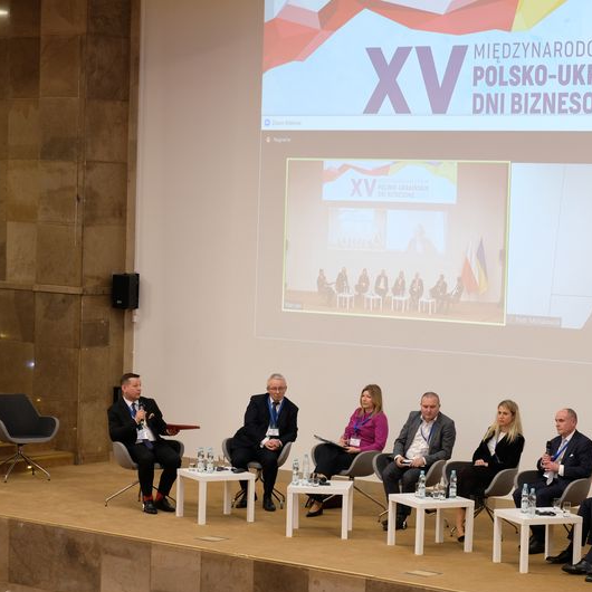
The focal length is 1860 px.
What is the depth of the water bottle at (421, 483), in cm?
1640.8
